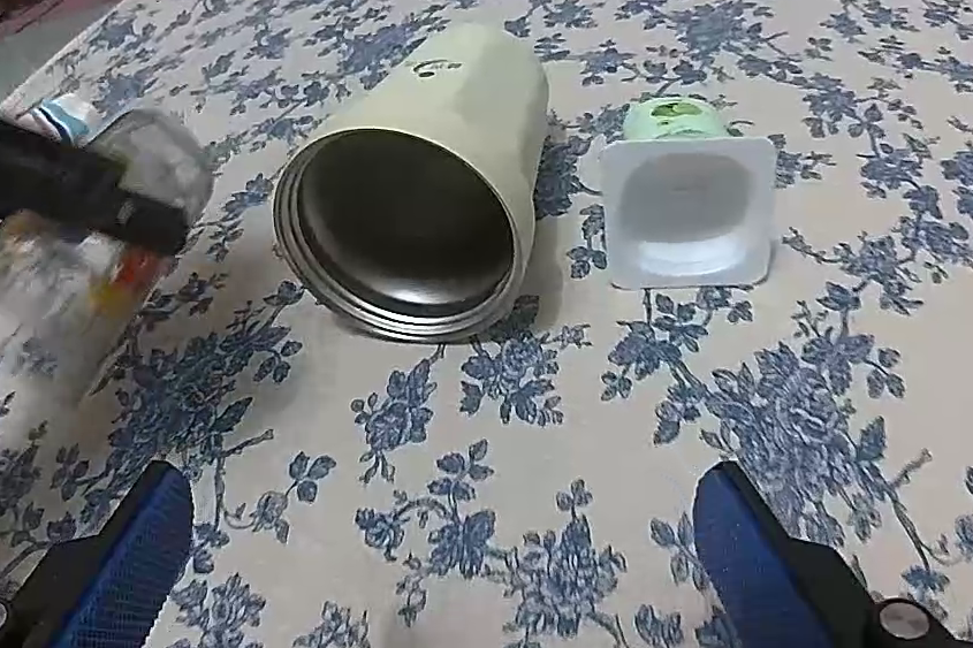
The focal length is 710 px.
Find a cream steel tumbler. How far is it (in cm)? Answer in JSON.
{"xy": [425, 200], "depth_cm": 26.5}
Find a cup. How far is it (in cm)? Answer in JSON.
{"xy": [80, 269], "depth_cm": 18.6}
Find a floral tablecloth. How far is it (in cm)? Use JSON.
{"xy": [909, 431], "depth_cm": 19.6}
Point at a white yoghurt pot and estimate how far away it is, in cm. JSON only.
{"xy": [684, 212], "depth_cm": 24.7}
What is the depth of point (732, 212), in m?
0.243
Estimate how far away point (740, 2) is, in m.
0.442
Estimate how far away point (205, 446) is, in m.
0.254
